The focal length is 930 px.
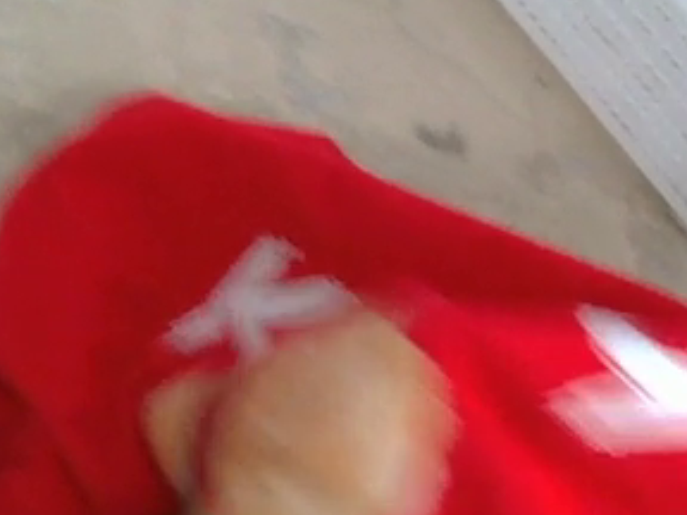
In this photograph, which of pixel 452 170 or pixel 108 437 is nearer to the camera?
pixel 108 437

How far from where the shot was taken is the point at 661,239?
1.720 feet

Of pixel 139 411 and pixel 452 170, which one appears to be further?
pixel 452 170

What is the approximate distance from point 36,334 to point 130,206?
0.193 feet

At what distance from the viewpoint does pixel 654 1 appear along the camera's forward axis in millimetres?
448

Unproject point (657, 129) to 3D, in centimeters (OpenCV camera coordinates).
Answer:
(17.1, -7.0, 50.4)

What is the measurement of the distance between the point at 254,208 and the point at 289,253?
0.83 inches

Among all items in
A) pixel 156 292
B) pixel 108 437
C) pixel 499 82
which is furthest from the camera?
pixel 499 82

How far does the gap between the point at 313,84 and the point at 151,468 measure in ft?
0.709

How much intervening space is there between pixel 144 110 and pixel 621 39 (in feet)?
0.858

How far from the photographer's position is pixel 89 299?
1.054 ft

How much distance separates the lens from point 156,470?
0.298 m

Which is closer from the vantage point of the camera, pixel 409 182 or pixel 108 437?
pixel 108 437

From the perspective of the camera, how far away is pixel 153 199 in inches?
13.45

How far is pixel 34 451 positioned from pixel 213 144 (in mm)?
125

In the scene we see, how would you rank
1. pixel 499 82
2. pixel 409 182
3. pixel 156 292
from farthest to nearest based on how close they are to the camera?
pixel 499 82 → pixel 409 182 → pixel 156 292

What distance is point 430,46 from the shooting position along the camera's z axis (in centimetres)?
50.3

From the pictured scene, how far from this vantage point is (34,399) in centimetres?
29.6

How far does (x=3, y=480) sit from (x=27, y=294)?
0.062 meters

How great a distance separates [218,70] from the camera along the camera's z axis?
422 mm

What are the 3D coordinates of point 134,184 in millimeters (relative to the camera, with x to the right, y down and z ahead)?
(-75, -26, 341)

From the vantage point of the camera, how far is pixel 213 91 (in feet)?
1.361

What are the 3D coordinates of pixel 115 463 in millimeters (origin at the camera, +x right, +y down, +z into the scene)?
(-72, 65, 295)
